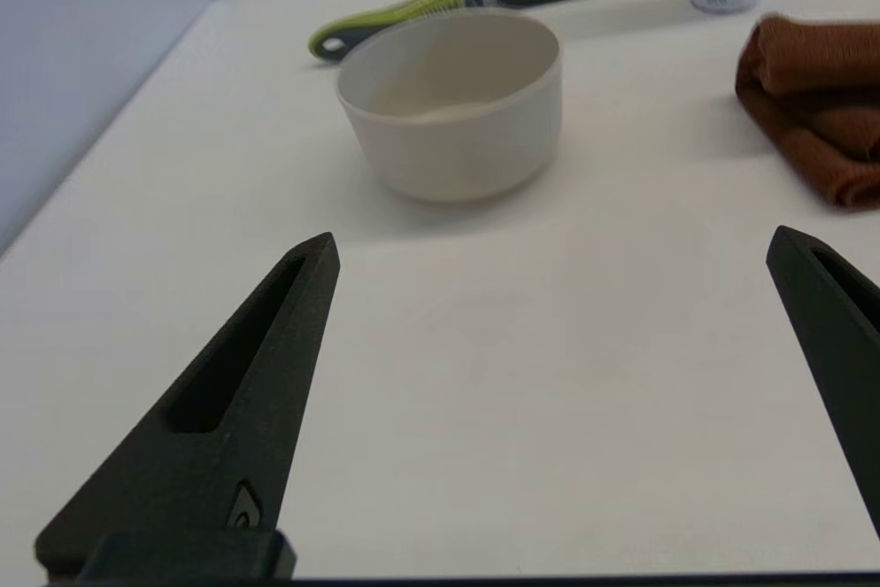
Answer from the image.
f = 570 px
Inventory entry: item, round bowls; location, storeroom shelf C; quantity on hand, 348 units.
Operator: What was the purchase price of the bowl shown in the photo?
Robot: The photo cannot show this.
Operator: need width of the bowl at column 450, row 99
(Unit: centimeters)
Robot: 10.0
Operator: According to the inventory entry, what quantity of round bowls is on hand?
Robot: 348 units
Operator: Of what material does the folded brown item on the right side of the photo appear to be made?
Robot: Soft fabric
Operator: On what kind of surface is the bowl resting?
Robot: The bowl is resting on a smooth, flat, white surface.
